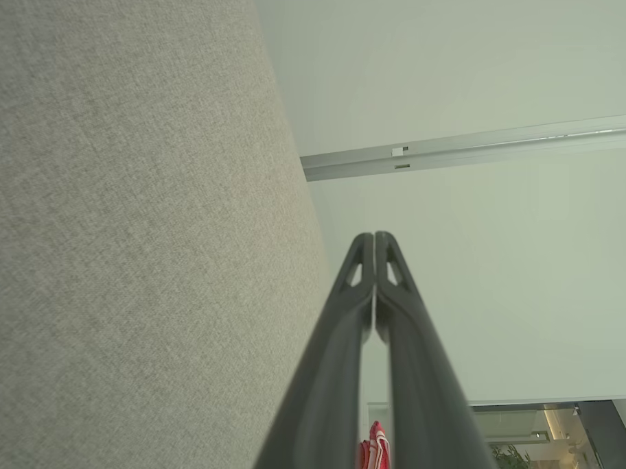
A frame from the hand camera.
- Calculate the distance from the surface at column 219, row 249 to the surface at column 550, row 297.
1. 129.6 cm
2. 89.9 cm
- 2. 89.9 cm
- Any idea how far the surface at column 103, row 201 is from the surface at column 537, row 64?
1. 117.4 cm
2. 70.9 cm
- 2. 70.9 cm
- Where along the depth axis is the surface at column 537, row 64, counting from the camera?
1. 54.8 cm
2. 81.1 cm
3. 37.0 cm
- 1. 54.8 cm
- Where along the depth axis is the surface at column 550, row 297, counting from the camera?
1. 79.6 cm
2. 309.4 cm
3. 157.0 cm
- 1. 79.6 cm
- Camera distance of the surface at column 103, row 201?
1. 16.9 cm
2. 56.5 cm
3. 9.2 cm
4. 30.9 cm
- 1. 16.9 cm
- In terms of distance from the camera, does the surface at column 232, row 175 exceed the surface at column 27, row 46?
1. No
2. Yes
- 2. Yes
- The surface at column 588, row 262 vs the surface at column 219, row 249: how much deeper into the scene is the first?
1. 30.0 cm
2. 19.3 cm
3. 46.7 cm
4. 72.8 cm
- 3. 46.7 cm
